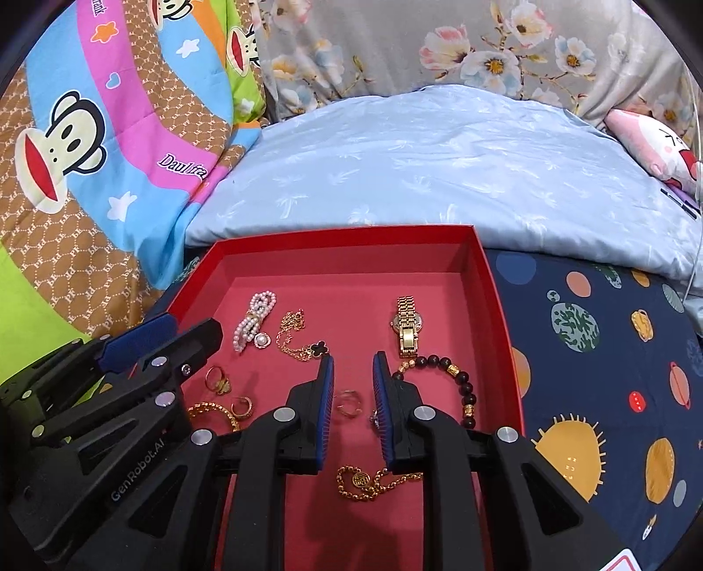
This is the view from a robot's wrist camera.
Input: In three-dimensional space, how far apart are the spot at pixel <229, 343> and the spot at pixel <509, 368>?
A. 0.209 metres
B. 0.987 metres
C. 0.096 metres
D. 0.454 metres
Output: A. 0.209 metres
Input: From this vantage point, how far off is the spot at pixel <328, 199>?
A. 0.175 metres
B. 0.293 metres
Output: B. 0.293 metres
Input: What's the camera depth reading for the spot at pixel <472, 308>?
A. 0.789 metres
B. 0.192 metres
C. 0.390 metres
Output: B. 0.192 metres
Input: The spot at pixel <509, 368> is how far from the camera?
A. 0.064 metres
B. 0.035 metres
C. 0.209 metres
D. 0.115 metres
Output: D. 0.115 metres
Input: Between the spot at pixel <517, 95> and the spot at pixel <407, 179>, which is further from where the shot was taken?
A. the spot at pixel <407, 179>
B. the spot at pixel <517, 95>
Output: B. the spot at pixel <517, 95>
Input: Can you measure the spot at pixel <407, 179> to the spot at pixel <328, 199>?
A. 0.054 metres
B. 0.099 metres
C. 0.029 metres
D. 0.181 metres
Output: B. 0.099 metres
